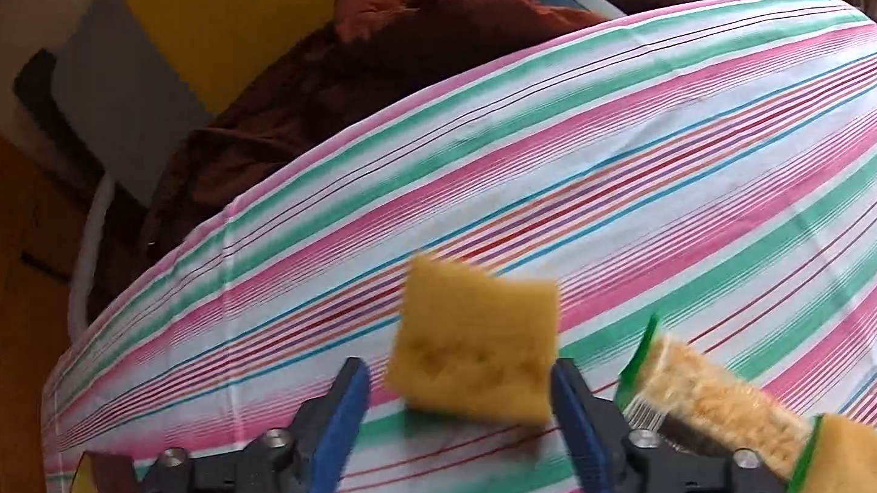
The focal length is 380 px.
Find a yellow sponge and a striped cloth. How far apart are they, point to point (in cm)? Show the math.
Yellow sponge: pixel (475, 348), depth ~ 14.7 cm
Striped cloth: pixel (742, 169), depth ~ 16.4 cm
Difference across the image ~ 17.9 cm
Depth difference = 16.4 - 14.7 = 1.7 cm
Straight-line distance = sqrt(difference across the image**2 + depth difference**2) = sqrt(17.9**2 + 1.7**2) = 18.0 cm
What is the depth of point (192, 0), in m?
0.441
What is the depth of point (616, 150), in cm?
19.1
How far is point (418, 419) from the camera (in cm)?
17.2
